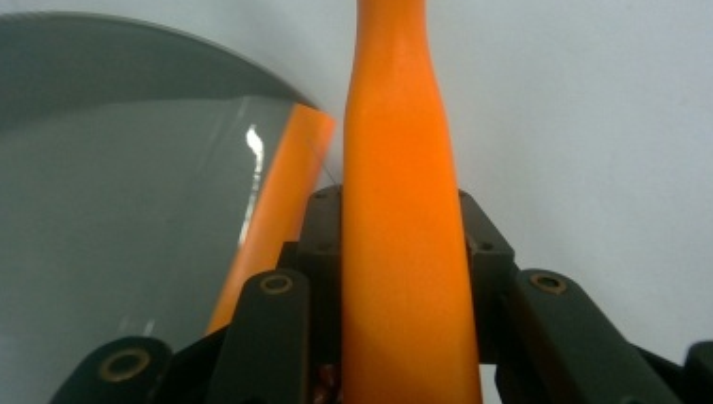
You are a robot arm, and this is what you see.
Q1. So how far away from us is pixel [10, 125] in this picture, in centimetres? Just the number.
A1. 15.7

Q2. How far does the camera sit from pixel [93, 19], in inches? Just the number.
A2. 5.6

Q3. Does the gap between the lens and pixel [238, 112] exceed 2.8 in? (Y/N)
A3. Y.

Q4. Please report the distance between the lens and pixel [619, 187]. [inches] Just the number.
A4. 6.0

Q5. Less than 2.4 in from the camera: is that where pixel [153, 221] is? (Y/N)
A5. N.

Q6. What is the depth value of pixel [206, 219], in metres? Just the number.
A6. 0.148

